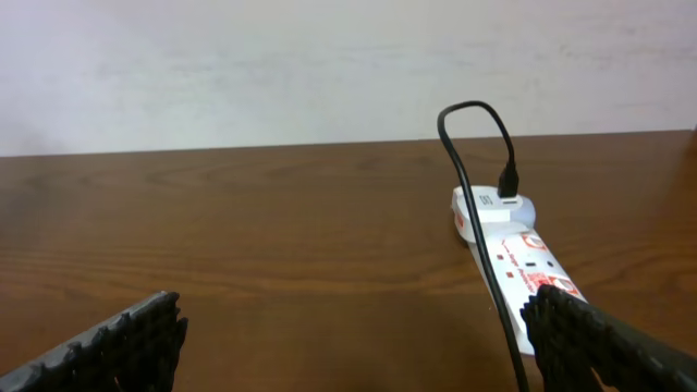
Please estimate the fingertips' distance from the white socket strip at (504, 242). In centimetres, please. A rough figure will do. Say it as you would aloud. Twenty-seven centimetres
